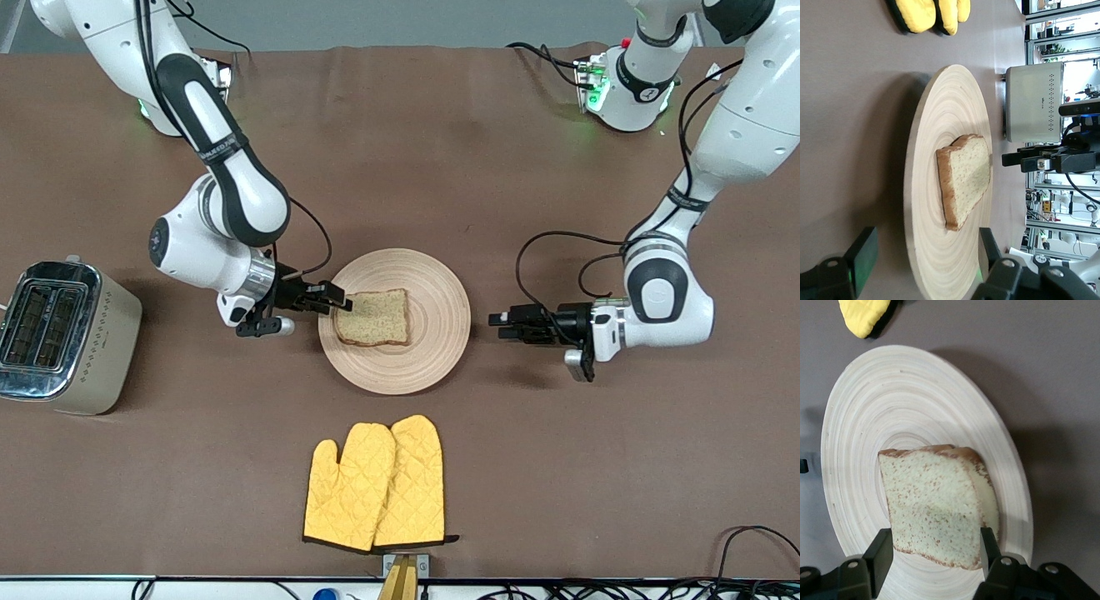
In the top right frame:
If I'm looking through this camera, how far away is the toast at (x=966, y=177)?
(A) 36.4 cm
(B) 69.2 cm
Answer: A
whats closer to the camera the plate at (x=932, y=158) or pixel (x=859, y=212)
(A) the plate at (x=932, y=158)
(B) pixel (x=859, y=212)
Answer: B
Pixel (x=814, y=96) and pixel (x=955, y=276): which of them is farther from the lens?
(A) pixel (x=955, y=276)
(B) pixel (x=814, y=96)
Answer: A
From the camera's point of view, is pixel (x=1016, y=132) or pixel (x=827, y=37) farther away?
(A) pixel (x=1016, y=132)
(B) pixel (x=827, y=37)
Answer: A
